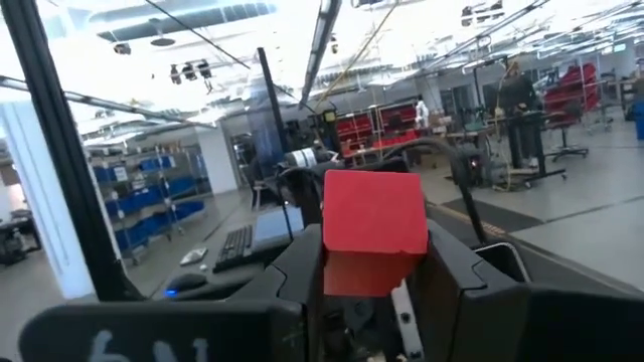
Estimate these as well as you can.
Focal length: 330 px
The camera depth at the red block is 91mm.
The span of the red block from edge to edge is 28mm.
